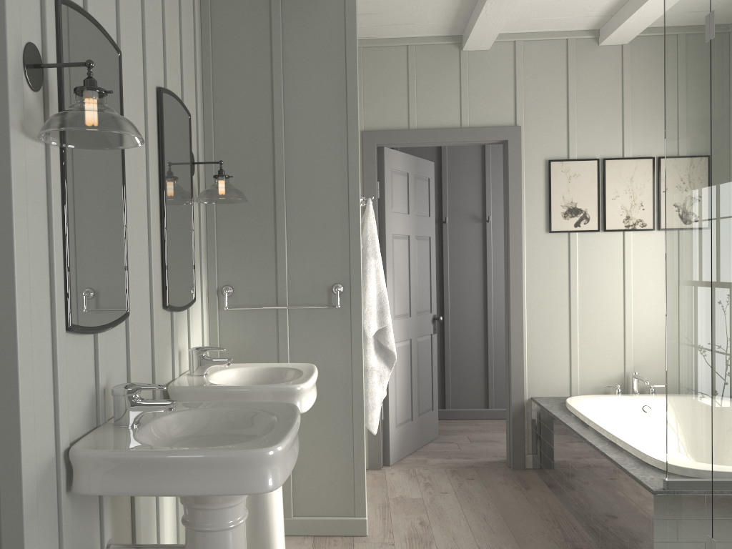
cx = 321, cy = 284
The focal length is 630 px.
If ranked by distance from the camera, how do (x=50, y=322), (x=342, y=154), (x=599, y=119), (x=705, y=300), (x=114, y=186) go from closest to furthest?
(x=50, y=322) → (x=114, y=186) → (x=705, y=300) → (x=342, y=154) → (x=599, y=119)

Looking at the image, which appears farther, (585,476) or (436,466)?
(436,466)

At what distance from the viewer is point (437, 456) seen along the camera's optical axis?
4373mm

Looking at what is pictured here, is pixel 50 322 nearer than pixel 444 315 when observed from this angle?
Yes

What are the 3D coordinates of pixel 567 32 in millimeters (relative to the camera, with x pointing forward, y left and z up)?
(3968, -1548, 1582)

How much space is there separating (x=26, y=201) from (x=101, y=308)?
453mm

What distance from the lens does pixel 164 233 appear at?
7.80ft

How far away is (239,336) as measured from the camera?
3.13 metres

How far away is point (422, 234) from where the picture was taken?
461cm

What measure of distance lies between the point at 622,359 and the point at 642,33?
6.73 ft

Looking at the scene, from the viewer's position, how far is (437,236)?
17.6ft

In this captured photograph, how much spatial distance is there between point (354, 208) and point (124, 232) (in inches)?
53.8

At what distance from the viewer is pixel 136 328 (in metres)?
2.10

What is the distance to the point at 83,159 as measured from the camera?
1.69 meters

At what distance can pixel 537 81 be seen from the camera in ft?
13.1

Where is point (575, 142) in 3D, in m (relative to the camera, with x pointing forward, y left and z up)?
(3.99, -1.61, 0.90)

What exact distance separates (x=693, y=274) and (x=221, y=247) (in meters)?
2.02

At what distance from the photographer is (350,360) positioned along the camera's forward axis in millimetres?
3099

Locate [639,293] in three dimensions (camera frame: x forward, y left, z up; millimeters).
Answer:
(4006, -2014, -57)

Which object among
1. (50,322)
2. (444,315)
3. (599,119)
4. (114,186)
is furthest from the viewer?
(444,315)

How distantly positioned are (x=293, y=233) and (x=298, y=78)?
753 mm

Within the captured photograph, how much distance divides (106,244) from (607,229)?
3260mm
